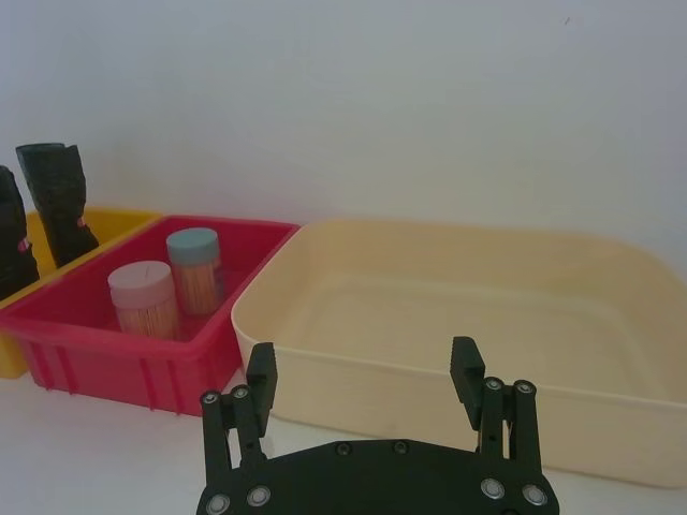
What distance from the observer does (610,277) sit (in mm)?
444

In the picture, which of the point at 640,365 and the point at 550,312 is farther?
the point at 550,312

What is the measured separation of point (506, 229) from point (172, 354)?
35.3 centimetres

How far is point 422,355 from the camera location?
1.278ft

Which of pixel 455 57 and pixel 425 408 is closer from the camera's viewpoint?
pixel 425 408

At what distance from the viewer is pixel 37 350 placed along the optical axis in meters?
0.322

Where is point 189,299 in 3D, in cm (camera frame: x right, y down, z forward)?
(-15.7, 4.4, 42.9)

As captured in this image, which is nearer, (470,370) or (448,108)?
(470,370)

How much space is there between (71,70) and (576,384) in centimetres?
62.8

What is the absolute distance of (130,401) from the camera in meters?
0.332

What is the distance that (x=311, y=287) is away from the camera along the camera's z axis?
48.1 cm

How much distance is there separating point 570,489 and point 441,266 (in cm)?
26.0

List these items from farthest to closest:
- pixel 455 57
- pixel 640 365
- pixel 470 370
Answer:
pixel 455 57, pixel 640 365, pixel 470 370

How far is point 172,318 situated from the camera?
36.7cm

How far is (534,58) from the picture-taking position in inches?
15.63

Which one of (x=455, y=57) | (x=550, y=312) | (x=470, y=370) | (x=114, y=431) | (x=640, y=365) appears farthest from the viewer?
(x=550, y=312)

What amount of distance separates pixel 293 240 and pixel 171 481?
24.0 centimetres

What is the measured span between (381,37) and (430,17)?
0.049 metres

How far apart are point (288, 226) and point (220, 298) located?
11.0cm

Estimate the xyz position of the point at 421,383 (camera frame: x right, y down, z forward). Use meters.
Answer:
(0.046, 0.075, 0.251)

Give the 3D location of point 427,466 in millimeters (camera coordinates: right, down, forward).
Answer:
(21, 53, 106)

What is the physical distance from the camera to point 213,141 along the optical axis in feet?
1.622

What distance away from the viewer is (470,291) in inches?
19.03
